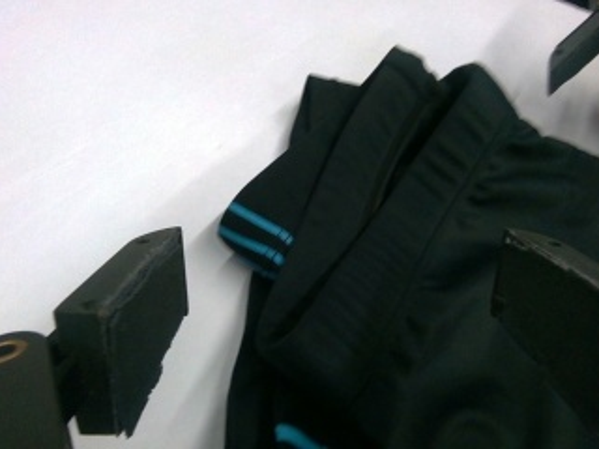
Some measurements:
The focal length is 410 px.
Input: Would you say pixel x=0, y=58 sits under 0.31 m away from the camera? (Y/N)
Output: Y
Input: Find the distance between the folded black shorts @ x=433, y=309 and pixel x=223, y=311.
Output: 0.077 m
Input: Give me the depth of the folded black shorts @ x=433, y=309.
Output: 0.143 m
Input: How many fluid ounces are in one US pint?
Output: 16 fluid ounces
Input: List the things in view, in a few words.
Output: Dark cloth item, gripper fingers, white surface
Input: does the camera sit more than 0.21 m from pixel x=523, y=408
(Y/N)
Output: N
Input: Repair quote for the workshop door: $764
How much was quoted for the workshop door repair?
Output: The repair was quoted at $764.
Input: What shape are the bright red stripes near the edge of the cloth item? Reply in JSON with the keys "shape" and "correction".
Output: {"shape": "straight, narrow bands", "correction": "The stripes are blue, not red."}
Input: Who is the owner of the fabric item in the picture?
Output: The photo doesn't show who it belongs to, so I can't tell.
